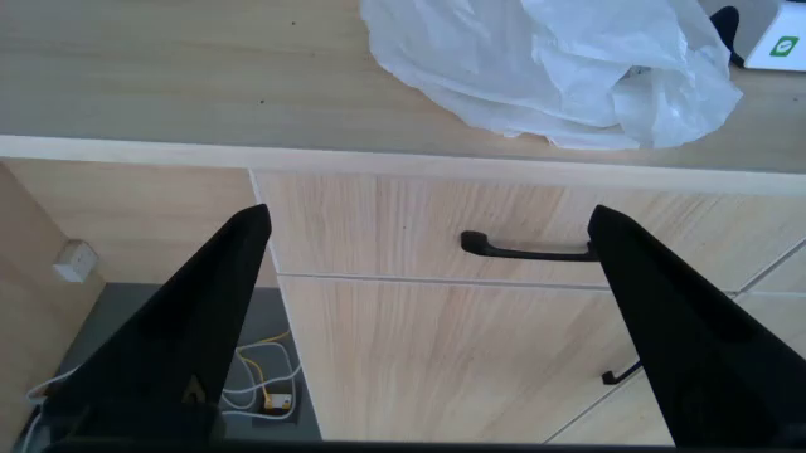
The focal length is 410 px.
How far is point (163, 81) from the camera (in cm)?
32.6
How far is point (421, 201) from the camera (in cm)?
32.4
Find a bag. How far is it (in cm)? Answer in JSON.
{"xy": [568, 63], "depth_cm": 22.6}
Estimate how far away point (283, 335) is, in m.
1.195
